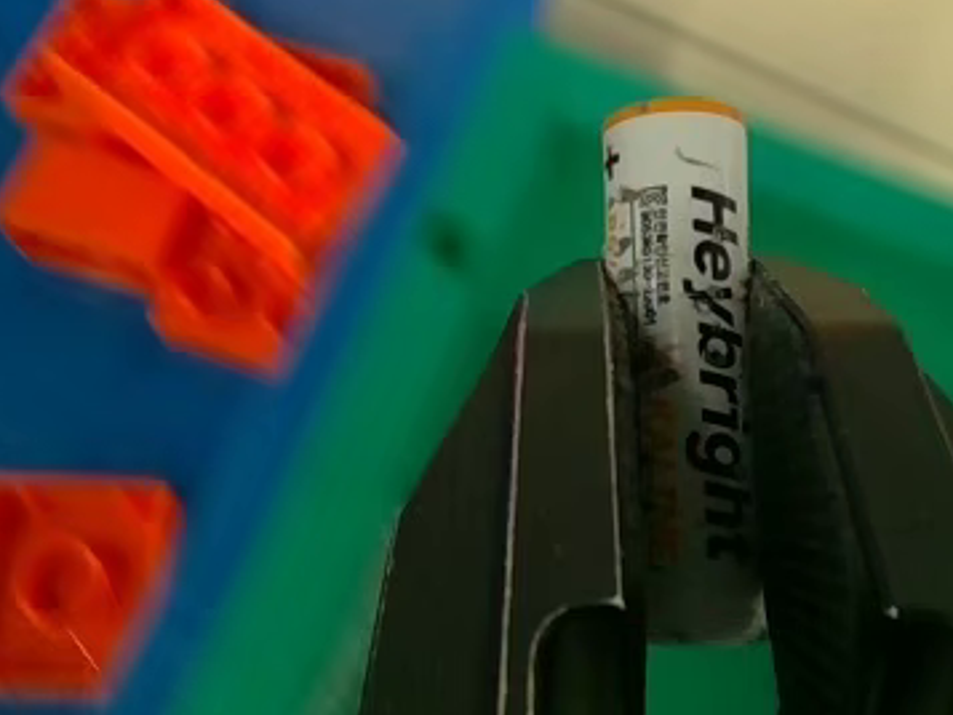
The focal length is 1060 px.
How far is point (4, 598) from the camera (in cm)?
16.1
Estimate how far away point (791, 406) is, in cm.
7.4
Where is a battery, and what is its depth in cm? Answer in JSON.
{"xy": [674, 150], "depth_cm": 9.3}
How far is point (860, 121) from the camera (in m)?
0.237
